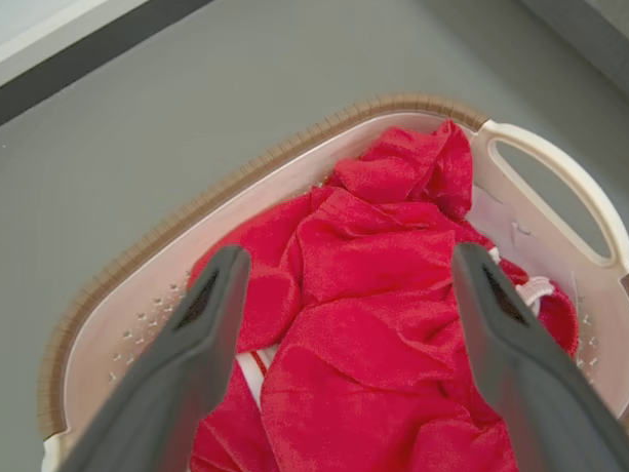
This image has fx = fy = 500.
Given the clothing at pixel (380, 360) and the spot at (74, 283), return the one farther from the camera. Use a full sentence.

Between the clothing at pixel (380, 360) and the spot at (74, 283), the object deeper in the scene is the spot at (74, 283).

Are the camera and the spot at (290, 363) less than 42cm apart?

Yes.

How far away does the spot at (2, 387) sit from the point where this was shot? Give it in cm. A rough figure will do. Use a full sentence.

In this image, the depth of the spot at (2, 387) is roughly 42cm.

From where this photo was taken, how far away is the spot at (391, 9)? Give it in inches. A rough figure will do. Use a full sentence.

From where the picture was taken, the spot at (391, 9) is about 21in away.

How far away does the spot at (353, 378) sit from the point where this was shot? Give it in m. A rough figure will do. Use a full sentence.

From the viewpoint of this photo, the spot at (353, 378) is 0.28m away.

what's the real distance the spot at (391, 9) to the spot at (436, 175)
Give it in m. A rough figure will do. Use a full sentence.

Taking depth into account, the spot at (391, 9) and the spot at (436, 175) are 0.30m apart.

